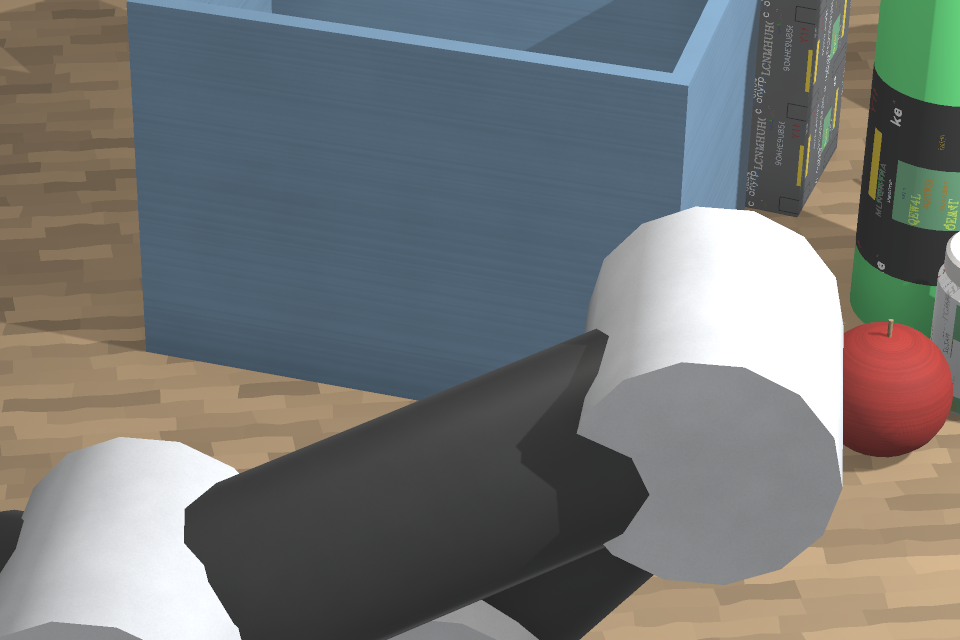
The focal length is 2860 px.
Operator: Please compute the straight-line distance between the spot at (695, 388) and the spot at (462, 168). Give it in metres.
Robot: 0.41 m.
Operator: Could you estimate how far the spot at (245, 314) is from the camera, in metres?
Robot: 1.58 m.
Operator: Camera distance of the spot at (462, 168), in metres?
Robot: 1.49 m.
Operator: What depth would a depth sensor at the camera report for the spot at (667, 432), in metres?
Robot: 1.12 m.
Operator: How far into the scene is the spot at (895, 328), counting from the camera, in metres?
Robot: 1.52 m.
